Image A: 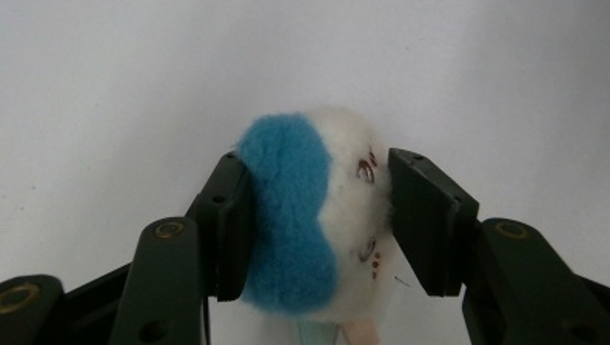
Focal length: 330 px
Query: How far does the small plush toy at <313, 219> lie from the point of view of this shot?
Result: about 6.8 cm
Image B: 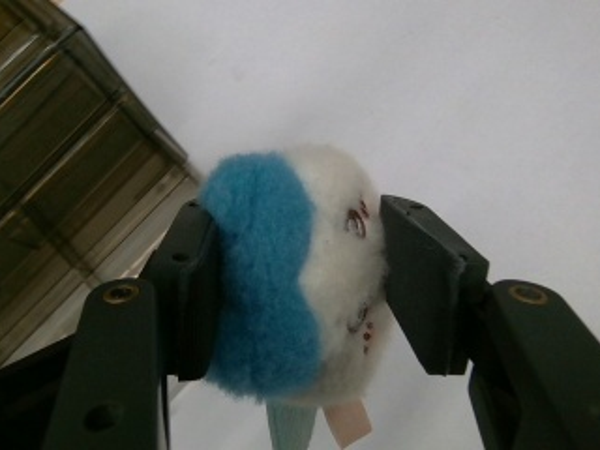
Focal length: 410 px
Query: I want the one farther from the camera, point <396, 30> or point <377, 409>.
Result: point <396, 30>
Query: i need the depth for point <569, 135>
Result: about 20.5 cm
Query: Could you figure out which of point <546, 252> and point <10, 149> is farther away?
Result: point <546, 252>
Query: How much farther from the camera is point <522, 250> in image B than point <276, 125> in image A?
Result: 11.5 cm
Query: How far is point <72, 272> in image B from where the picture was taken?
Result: about 20.3 cm
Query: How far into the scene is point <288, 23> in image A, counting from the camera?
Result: about 12.9 cm
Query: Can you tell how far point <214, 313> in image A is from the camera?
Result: about 11.4 cm
